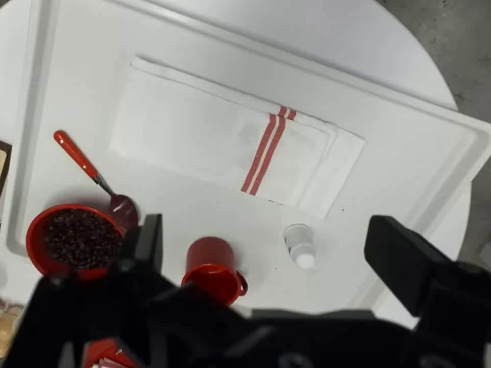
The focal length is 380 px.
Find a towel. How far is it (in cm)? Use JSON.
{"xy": [204, 131], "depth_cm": 55.3}
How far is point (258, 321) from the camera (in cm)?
9.3
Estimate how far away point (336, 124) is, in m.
0.543
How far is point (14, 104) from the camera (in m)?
0.551
